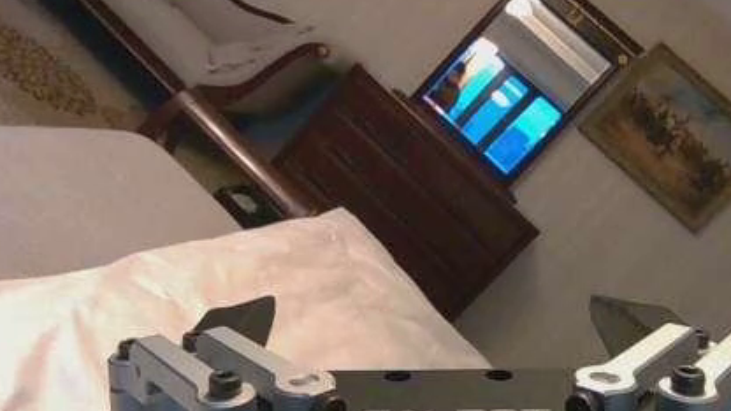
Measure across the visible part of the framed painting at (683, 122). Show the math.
True size ≈ 61.3 cm
Edges: (633, 180), (714, 88)
Apparent size = √((714 − 633)² + (180 − 88)²) = 123 px
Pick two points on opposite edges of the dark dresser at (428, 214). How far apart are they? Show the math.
True size ≈ 113.3 cm
Edges: (312, 113), (498, 274)
Apparent size = √((498 − 312)² + (274 − 113)²) = 246 px
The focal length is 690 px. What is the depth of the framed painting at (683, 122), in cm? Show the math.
Depth = focal length × true size ÷ apparent size = 690 × 61.3 ÷ 123 = 343.9 cm
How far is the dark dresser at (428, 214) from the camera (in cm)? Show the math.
Depth = focal length × true size ÷ apparent size = 690 × 113.3 ÷ 246 = 317.8 cm
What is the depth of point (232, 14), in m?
3.762
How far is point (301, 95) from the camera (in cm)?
342.0
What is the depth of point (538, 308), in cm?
358.6
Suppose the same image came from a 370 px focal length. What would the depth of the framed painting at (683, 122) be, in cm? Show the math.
Depth = focal length × true size ÷ apparent size = 370 × 61.3 ÷ 123 = 184.4 cm
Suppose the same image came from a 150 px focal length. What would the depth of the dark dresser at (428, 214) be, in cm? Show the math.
Depth = focal length × true size ÷ apparent size = 150 × 113.3 ÷ 246 = 69.1 cm
